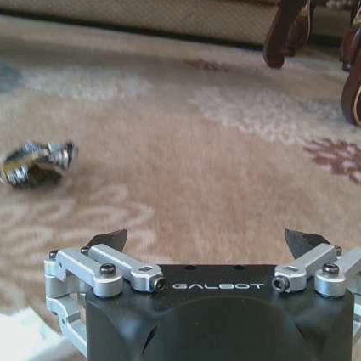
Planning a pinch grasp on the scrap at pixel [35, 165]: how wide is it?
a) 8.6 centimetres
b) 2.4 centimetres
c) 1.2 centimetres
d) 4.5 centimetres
a) 8.6 centimetres
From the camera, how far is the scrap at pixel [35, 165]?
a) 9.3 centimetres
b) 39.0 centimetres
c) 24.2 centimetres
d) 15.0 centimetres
b) 39.0 centimetres
